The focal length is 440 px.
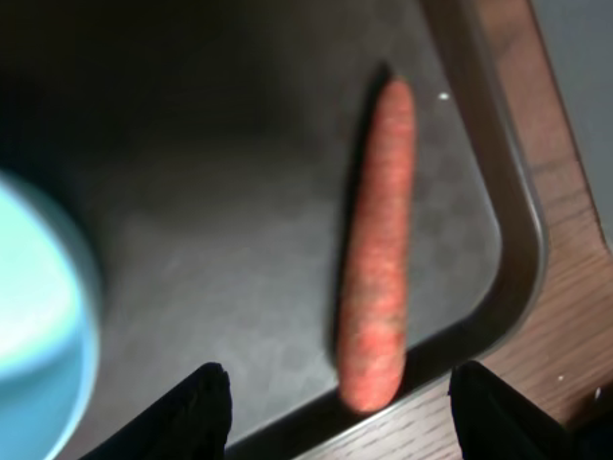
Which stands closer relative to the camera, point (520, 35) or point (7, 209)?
point (7, 209)

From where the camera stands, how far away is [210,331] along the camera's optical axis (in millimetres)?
180

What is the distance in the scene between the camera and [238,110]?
6.56 inches

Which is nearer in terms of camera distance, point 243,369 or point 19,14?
point 19,14

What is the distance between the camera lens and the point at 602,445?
0.687ft

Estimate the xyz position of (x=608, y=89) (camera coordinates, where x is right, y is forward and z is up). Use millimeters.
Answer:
(120, 165, 56)

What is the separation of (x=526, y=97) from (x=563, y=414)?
164 millimetres

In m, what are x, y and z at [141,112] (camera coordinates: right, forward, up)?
(-0.059, 0.162, 0.043)

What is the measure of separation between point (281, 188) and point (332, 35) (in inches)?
2.44

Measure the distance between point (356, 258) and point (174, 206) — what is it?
72 millimetres

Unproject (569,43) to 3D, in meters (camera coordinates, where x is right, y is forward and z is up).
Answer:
(0.107, 0.170, 0.076)

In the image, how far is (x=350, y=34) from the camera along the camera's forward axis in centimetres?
16.8

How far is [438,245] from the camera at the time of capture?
18.9 centimetres

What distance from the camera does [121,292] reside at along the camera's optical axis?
17.2 cm

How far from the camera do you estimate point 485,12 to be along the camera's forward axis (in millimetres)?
174

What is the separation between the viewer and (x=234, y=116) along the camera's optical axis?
0.167m

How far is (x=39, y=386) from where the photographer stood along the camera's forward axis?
0.162 meters

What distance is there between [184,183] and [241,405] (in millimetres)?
96

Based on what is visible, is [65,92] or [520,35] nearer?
[65,92]

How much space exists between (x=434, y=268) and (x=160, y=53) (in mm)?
139

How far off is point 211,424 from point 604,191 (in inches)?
7.66
